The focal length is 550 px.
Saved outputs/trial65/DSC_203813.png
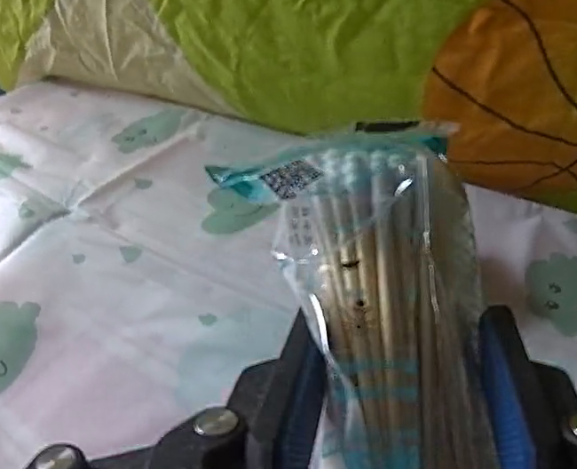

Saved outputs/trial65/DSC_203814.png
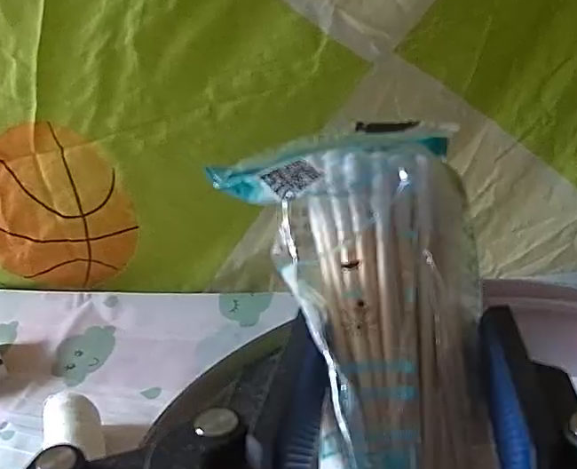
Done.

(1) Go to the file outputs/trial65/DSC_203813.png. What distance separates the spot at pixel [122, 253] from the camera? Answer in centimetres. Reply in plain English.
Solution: The camera depth at the spot at pixel [122, 253] is 27.9 centimeters.
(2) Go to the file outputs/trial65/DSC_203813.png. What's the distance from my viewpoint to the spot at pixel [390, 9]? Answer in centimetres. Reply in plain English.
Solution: The spot at pixel [390, 9] appears at a camera distance of 27.6 centimeters.
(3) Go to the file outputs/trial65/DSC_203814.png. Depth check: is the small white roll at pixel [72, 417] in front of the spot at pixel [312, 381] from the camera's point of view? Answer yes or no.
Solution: No.
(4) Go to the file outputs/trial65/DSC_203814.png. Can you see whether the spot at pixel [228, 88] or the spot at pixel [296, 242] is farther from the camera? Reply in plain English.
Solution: From the camera's viewpoint, the farther of the spot at pixel [228, 88] and the spot at pixel [296, 242] is the spot at pixel [228, 88].
